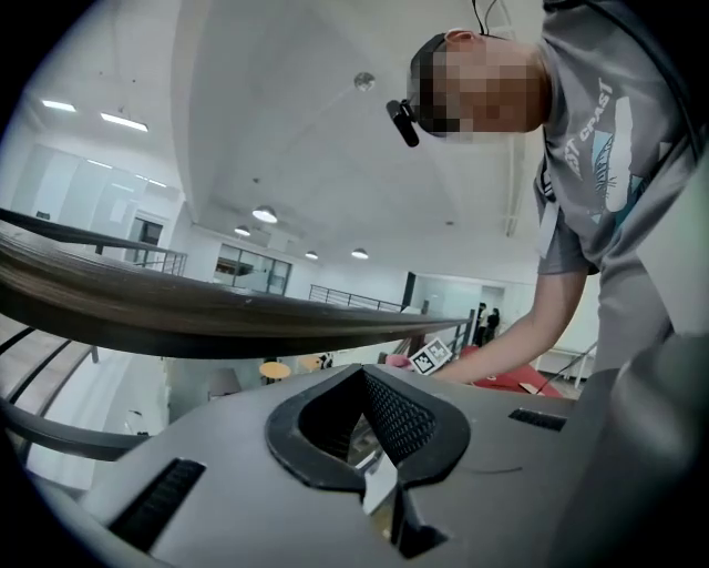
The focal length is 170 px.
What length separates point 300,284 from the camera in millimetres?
9139

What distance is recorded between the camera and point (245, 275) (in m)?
7.28

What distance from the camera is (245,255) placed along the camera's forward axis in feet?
23.46

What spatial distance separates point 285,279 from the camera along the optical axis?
892.5cm

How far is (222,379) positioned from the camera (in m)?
3.50

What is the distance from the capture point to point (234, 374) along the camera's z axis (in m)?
3.94

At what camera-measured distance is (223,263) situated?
20.986 feet
